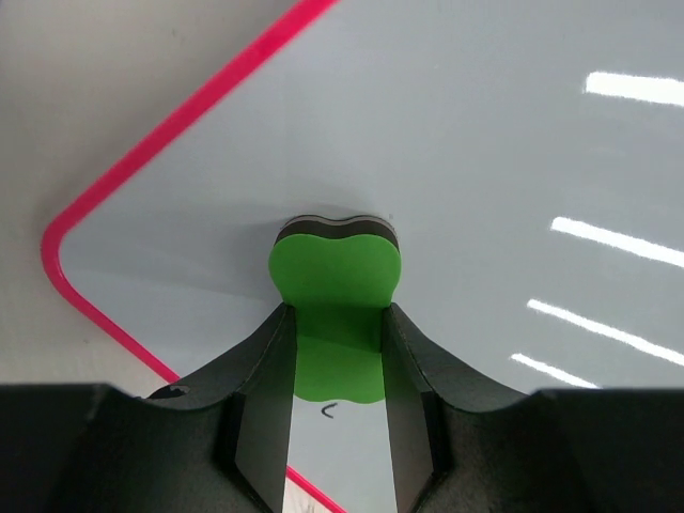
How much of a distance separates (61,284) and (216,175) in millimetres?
77

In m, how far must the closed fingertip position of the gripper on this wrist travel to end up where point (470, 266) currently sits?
0.053

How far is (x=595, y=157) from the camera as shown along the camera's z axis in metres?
0.140

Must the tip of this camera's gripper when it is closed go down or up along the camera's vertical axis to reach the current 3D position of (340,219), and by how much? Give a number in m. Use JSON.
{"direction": "up", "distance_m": 0.032}

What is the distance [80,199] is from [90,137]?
0.083ft

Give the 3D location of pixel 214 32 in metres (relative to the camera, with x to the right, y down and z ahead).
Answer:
(-0.056, -0.098, 0.177)

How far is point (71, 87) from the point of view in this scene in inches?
6.16

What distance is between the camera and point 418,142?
139mm

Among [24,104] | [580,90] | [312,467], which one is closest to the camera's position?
[580,90]

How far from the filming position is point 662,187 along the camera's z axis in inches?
5.67

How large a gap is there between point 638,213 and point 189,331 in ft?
0.594

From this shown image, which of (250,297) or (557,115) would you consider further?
(250,297)

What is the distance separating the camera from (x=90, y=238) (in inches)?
6.29

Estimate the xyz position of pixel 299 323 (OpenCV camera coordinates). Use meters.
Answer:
(-0.015, 0.020, 0.139)

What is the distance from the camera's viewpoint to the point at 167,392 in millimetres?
71

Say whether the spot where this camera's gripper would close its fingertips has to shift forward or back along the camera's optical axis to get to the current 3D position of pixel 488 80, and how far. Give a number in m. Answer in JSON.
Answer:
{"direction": "back", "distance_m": 0.020}

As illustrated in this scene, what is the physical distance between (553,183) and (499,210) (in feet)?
0.065

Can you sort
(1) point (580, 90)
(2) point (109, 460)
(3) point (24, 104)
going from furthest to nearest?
(3) point (24, 104)
(1) point (580, 90)
(2) point (109, 460)

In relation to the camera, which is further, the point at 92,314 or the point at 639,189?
the point at 92,314

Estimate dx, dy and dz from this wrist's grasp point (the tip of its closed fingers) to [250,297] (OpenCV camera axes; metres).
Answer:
(-0.036, -0.003, 0.020)

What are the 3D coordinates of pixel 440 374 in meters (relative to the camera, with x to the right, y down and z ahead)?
(0.019, 0.022, 0.084)

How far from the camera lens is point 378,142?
13.9cm

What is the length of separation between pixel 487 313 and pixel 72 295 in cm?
16.5

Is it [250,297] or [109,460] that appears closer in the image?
[109,460]

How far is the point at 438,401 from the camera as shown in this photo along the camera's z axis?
65mm

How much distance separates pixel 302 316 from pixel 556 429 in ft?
0.357

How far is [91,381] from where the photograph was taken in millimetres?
169
